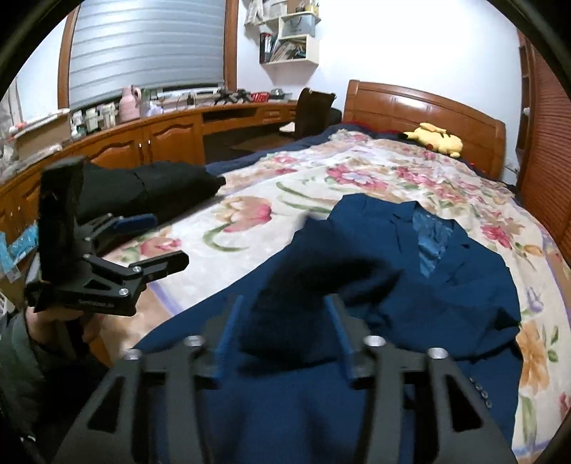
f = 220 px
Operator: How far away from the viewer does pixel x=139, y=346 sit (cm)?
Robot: Approx. 19.5cm.
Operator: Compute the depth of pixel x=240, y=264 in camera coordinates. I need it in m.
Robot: Approx. 0.352m.
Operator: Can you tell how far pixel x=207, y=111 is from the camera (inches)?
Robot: Approx. 43.5in.
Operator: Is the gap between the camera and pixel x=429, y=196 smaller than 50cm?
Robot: No.
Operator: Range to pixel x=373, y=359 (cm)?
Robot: Approx. 7.0cm.
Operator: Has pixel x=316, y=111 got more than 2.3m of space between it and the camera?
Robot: No.
